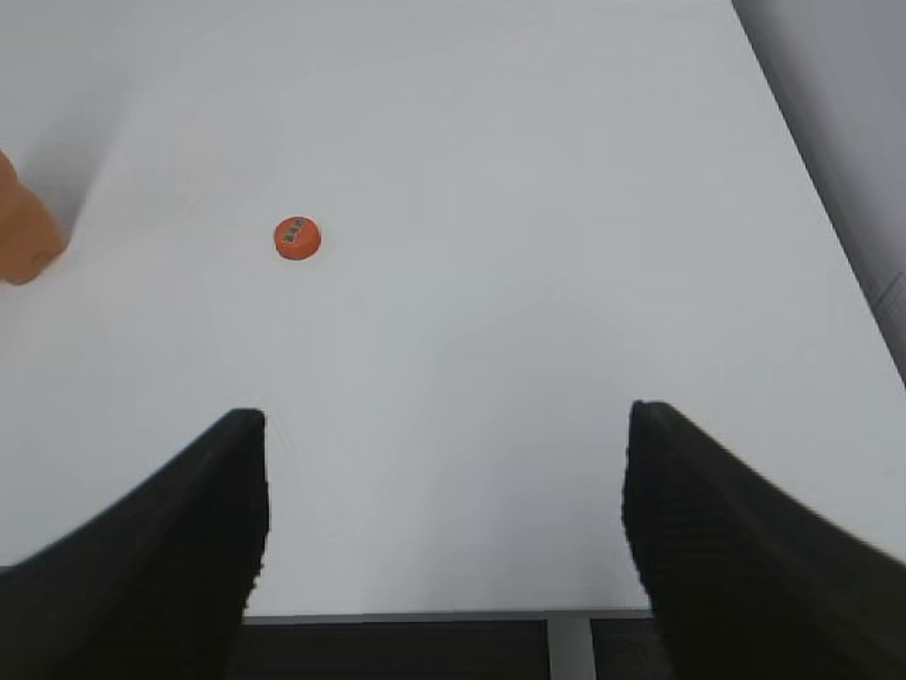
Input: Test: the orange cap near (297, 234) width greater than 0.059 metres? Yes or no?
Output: no
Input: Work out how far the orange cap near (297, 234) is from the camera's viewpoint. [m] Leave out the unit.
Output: 0.458
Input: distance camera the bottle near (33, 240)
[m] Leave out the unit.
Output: 0.445
